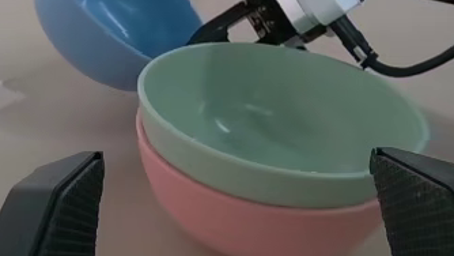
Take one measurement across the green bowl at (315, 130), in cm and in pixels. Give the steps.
Actual span: about 13.0 cm
Edges: (142, 109), (425, 144)
Span in the image = sqrt((425 - 142)^2 + (144 - 109)^2) = 285 px
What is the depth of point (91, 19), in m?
0.297
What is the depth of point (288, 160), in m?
0.314
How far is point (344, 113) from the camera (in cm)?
30.5
